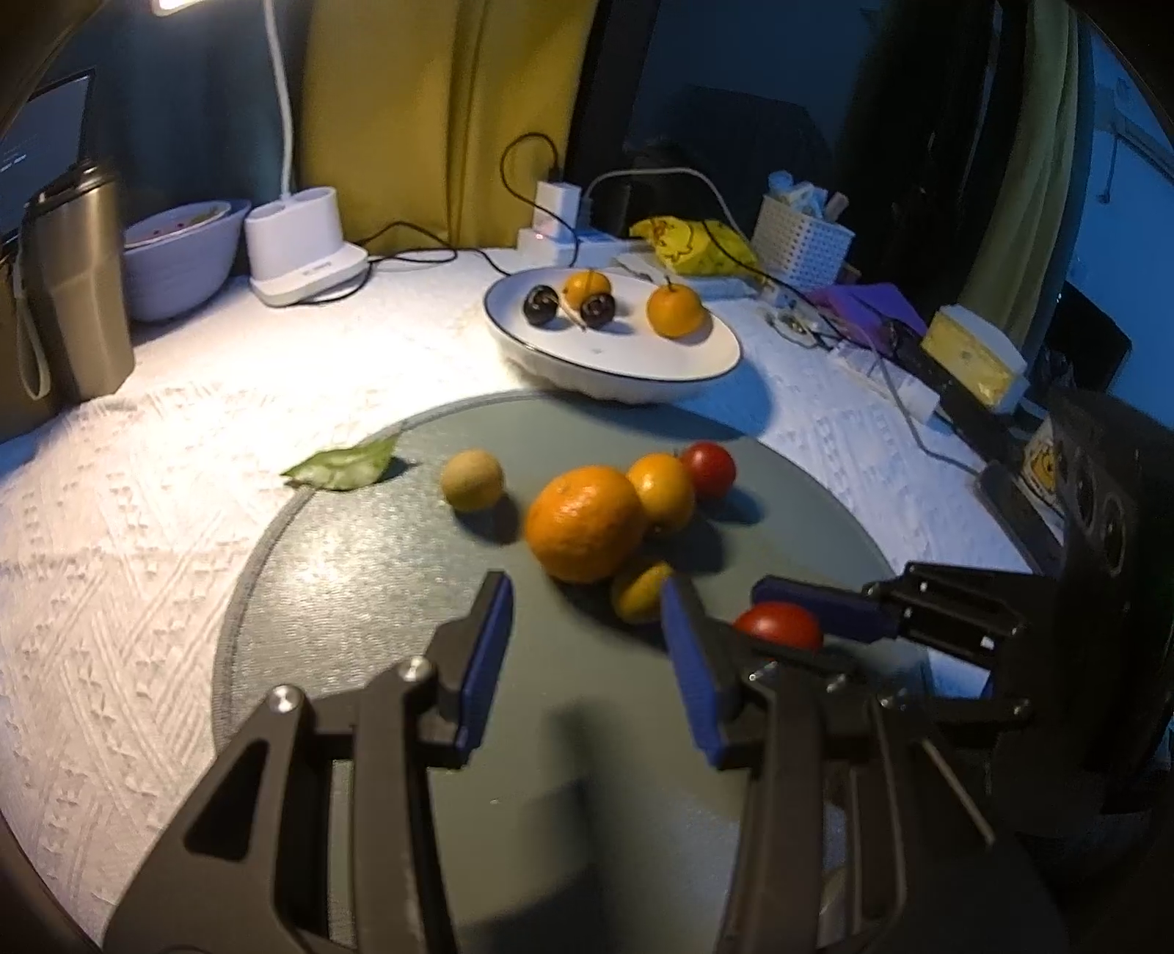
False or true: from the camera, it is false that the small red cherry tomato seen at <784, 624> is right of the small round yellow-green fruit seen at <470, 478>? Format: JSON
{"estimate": "false"}
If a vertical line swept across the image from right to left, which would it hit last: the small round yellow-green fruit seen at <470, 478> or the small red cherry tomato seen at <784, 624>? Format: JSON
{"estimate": "the small round yellow-green fruit"}
